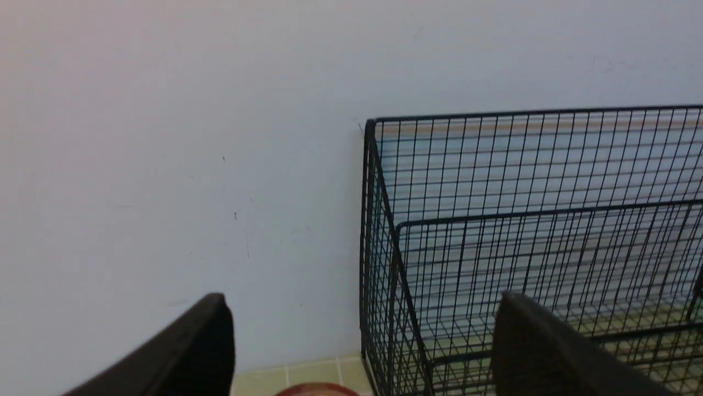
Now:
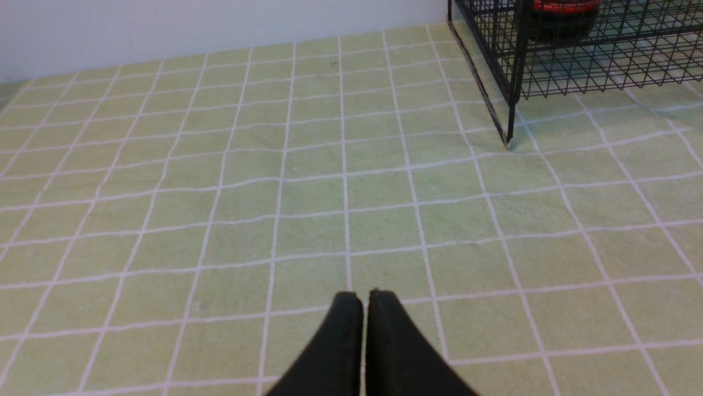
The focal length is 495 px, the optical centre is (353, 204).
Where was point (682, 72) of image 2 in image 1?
out of view
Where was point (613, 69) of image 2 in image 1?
out of view
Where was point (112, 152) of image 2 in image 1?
out of view
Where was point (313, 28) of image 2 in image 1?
hidden
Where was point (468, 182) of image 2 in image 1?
out of view
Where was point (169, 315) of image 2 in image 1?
out of view
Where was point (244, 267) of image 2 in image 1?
out of view
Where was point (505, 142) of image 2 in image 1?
out of view
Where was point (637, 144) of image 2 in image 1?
out of view
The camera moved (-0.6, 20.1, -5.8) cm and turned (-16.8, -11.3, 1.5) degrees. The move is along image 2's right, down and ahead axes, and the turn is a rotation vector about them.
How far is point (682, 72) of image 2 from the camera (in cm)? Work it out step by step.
Same point in image 1: out of view, so can't triangulate
Depth by eye ≈ 43.3 cm
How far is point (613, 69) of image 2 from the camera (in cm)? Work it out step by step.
Same point in image 1: out of view, so can't triangulate
Depth by eye ≈ 44.8 cm
